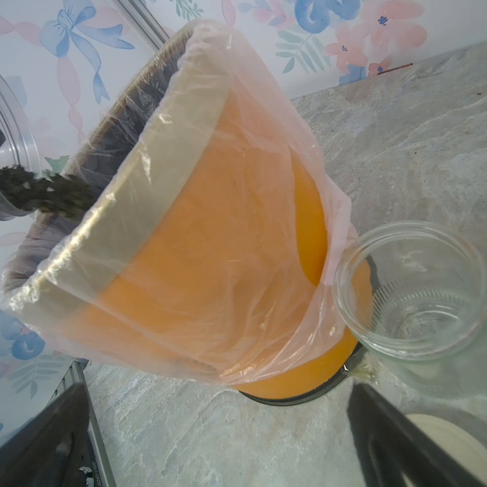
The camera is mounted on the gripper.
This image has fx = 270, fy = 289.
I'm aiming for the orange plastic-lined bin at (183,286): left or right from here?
The orange plastic-lined bin? left.

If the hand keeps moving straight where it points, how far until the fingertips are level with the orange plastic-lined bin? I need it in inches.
2.3in or so.

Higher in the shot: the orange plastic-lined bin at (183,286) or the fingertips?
In the shot, the orange plastic-lined bin at (183,286) appears higher than the fingertips.

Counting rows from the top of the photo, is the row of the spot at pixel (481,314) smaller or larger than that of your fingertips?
The row number is smaller for the spot at pixel (481,314).

